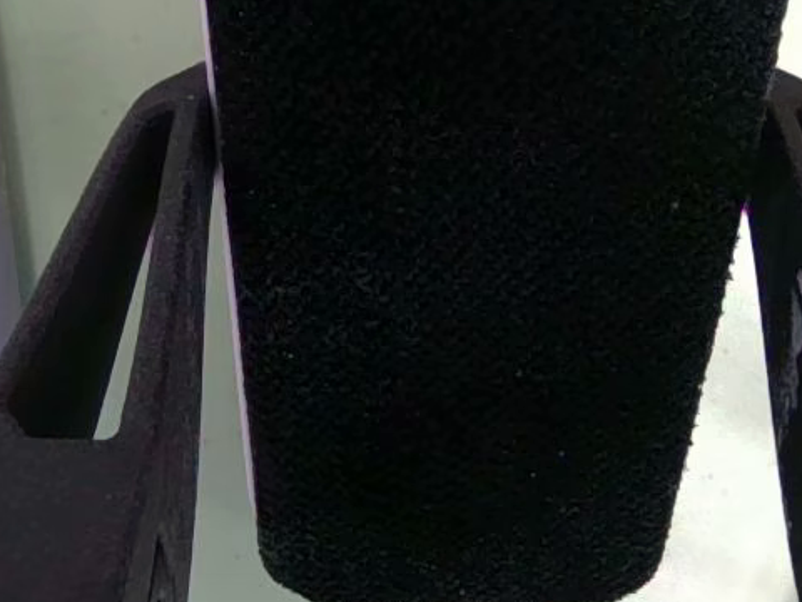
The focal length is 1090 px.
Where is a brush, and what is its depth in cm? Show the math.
Pixel: (492, 96)
Edges: (209, 76), (769, 76)
Apparent span = 769 - 209 = 560 px
True span: about 5.4 cm
Distance from the camera = focal length * true span / apparent span = 1090 * 5.4 / 560 = 10.5 cm
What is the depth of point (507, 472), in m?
0.129
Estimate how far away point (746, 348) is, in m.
0.173
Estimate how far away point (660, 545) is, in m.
0.136
